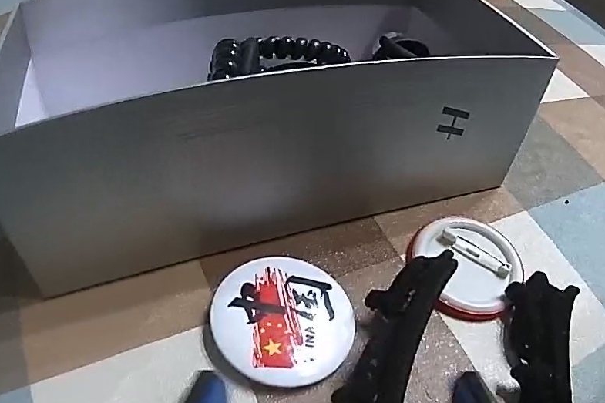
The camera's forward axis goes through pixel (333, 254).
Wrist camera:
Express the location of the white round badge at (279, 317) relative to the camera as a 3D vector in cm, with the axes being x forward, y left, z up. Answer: (13.4, 1.7, -1.5)
